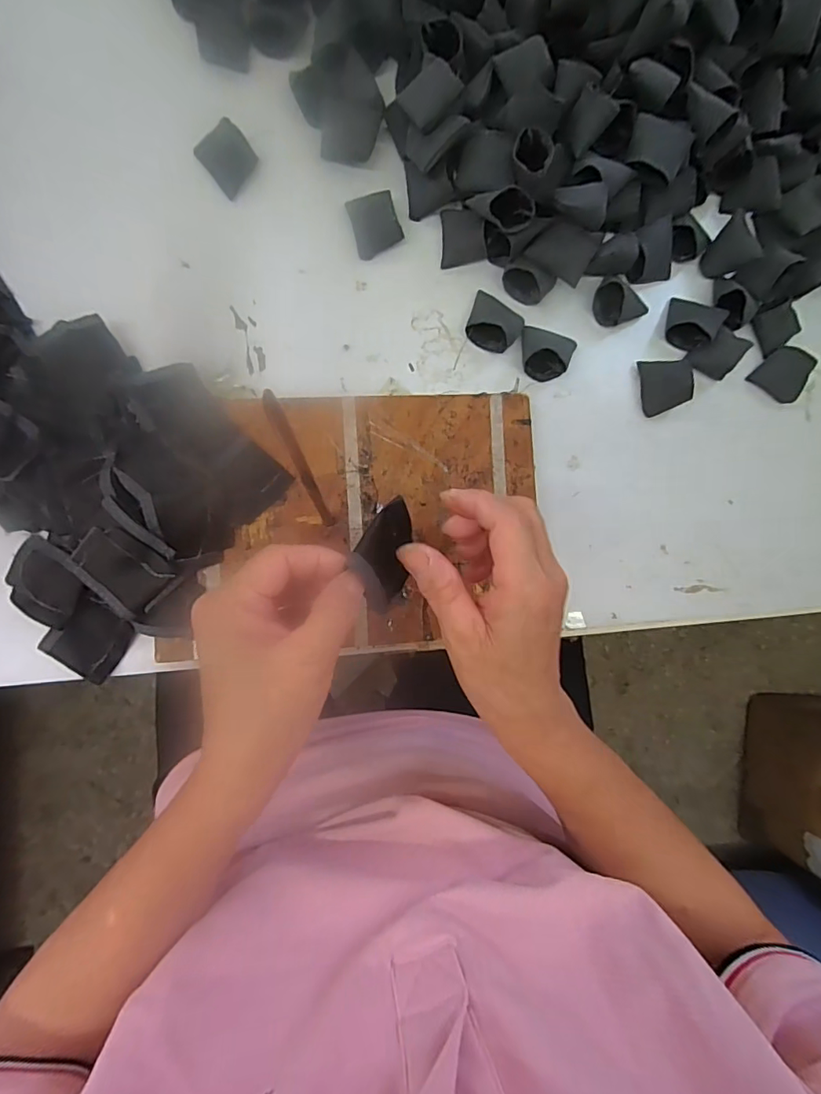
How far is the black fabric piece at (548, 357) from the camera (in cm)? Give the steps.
Edge pixels: (540, 328), (540, 382)
Actual size: about 4.0 cm
Size in the image = 382 - 328 = 54 px
Focal length: about 500 px
Depth = focal length * actual size / size in the image = 500 * 4.0 / 54 = 37.0 cm
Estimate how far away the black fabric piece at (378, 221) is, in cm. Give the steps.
Edge pixels: (364, 195), (383, 253)
Actual size: about 4.5 cm
Size in the image = sqrt((383 - 364)^2 + (253 - 195)^2) = 61 px
Depth = focal length * actual size / size in the image = 500 * 4.5 / 61 = 36.9 cm
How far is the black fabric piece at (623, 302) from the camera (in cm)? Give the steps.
Edge pixels: (591, 308), (647, 308)
Actual size: about 4.3 cm
Size in the image = 647 - 591 = 56 px
Depth = focal length * actual size / size in the image = 500 * 4.3 / 56 = 38.4 cm
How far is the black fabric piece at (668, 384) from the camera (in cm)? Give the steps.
Edge pixels: (656, 361), (656, 417)
Actual size: about 4.3 cm
Size in the image = 417 - 361 = 56 px
Depth = focal length * actual size / size in the image = 500 * 4.3 / 56 = 38.4 cm
